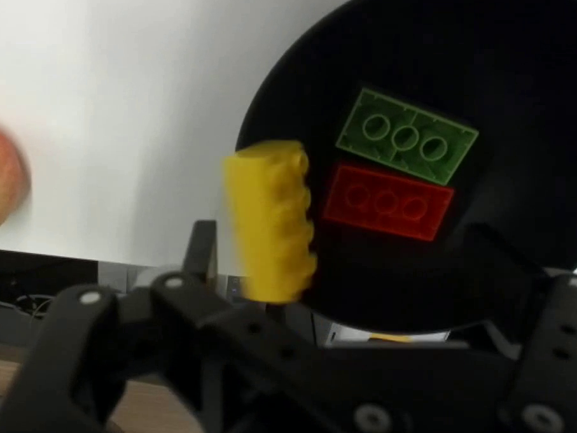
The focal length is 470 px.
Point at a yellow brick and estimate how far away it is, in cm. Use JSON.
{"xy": [265, 169], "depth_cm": 18.8}
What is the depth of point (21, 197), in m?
0.273
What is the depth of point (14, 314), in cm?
141.5
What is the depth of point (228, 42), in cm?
23.8
